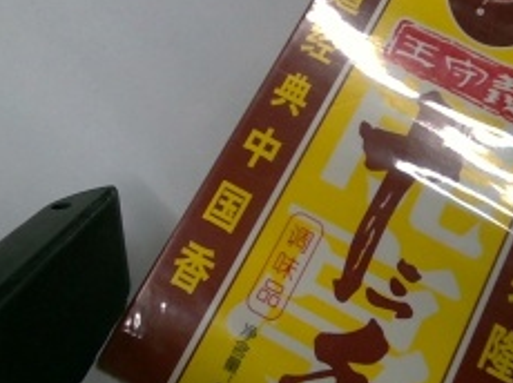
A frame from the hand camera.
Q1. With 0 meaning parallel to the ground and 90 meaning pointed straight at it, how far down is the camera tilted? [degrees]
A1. Approximately 79°

